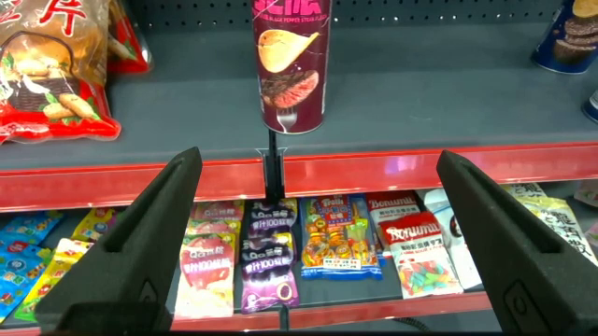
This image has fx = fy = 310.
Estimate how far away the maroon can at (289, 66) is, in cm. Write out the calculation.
Real span ≈ 5.7 cm
Edge pixels: (258, 66), (326, 66)
Apparent span = 326 - 258 = 68 px
Distance from the camera = focal length · real span / apparent span = 310 · 5.7 / 68 = 26.0 cm
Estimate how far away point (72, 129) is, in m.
0.279
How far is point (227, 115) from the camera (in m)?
0.324
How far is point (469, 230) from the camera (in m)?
0.103
